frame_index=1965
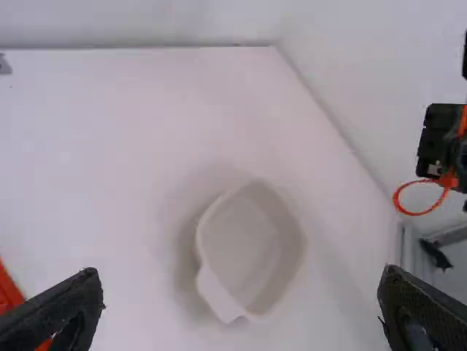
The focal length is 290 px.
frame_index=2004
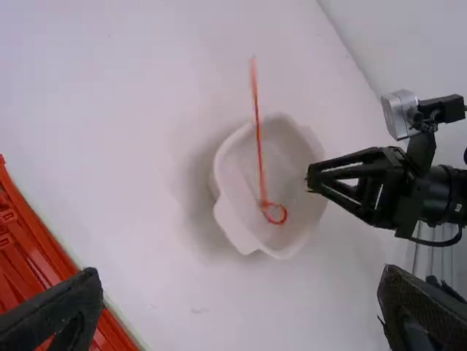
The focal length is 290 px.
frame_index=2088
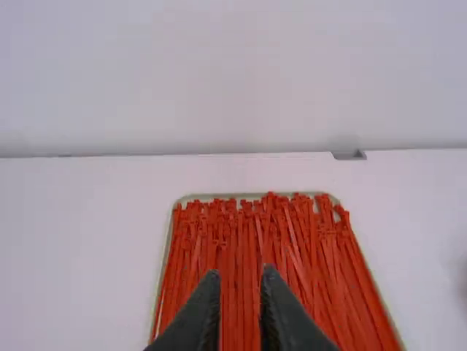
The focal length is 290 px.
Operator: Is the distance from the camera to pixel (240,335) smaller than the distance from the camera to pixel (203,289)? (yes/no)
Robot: No.
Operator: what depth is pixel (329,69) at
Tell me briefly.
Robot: 501 mm or so.
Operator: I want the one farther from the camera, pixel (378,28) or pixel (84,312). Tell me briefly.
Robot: I think pixel (378,28).
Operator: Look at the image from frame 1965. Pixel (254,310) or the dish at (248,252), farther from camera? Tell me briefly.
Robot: My answer is the dish at (248,252).
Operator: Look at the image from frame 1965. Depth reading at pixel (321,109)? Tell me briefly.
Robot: The depth is 899 mm.
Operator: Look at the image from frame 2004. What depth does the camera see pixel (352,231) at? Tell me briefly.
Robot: The depth is 480 mm.
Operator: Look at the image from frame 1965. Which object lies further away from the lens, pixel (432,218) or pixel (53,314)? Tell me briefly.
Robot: I'd go with pixel (432,218).
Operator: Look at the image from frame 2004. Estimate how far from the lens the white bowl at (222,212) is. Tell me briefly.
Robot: Roughly 266 mm.
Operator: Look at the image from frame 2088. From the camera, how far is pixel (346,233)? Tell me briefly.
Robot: Approximately 392 mm.
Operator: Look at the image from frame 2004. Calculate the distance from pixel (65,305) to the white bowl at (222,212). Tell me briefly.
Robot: 193 mm or so.
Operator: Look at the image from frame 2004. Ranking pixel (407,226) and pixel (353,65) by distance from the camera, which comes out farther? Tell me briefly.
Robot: Pixel (353,65), by depth.
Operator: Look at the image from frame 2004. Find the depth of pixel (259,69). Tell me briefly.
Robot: 474 mm.
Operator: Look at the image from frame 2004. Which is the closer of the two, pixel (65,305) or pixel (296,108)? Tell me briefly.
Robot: pixel (65,305)
